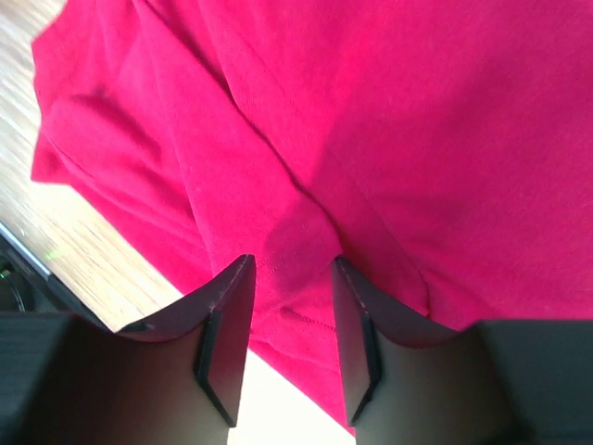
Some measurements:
foreground pick, the spot at column 520, row 209 vs the spot at column 237, row 61 - The spot at column 520, row 209.
the spot at column 86, row 426 observed depth - 39 millimetres.
shallower of the spot at column 11, row 323 and the spot at column 283, row 317 - The spot at column 11, row 323.
the spot at column 543, row 64 depth from viewpoint - 107 millimetres.
direct distance the spot at column 237, row 61–the spot at column 86, row 426 - 139 millimetres.
